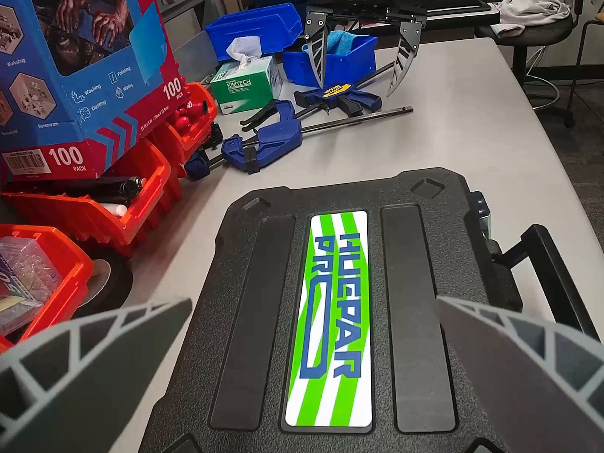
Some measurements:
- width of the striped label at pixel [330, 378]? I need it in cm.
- approx. 4.4 cm
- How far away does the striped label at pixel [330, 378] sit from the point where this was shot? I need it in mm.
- approx. 188 mm
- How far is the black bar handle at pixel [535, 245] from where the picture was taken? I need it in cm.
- approx. 24.8 cm
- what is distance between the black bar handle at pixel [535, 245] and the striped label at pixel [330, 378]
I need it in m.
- approx. 0.172 m
